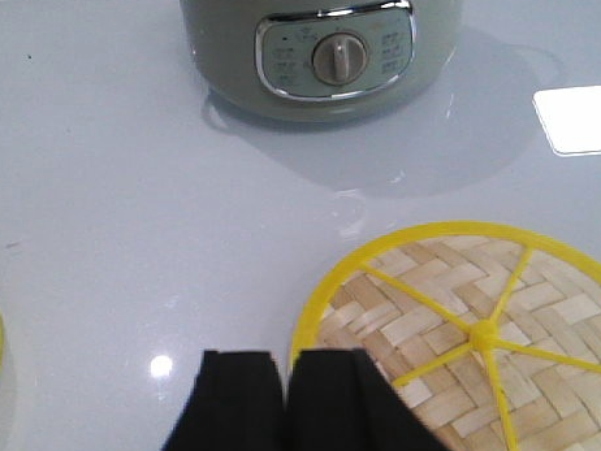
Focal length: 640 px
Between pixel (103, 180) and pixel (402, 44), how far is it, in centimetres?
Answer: Around 26.7cm
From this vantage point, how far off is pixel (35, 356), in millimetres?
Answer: Around 427mm
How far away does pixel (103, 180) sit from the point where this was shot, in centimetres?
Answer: Around 53.7cm
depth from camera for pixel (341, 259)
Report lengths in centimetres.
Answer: Around 46.5cm
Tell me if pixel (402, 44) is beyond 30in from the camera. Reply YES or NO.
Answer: NO
